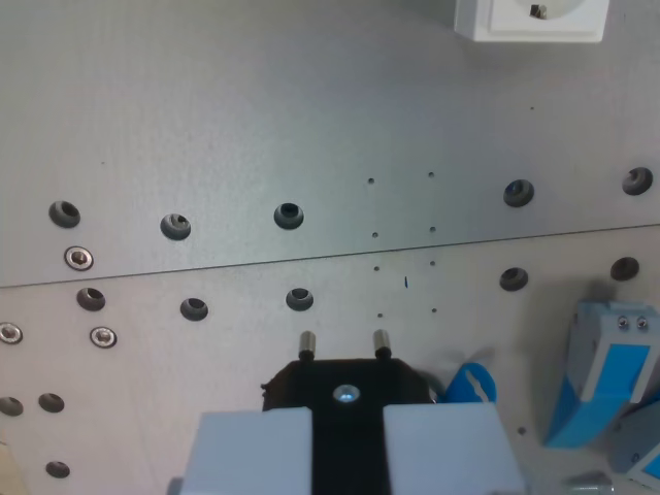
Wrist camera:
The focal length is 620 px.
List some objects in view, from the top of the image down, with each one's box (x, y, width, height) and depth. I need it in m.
white power socket: [455, 0, 154, 43], 0.289 m
blue and grey device: [546, 302, 114, 147], 0.384 m
blue and grey device: [608, 402, 52, 89], 0.440 m

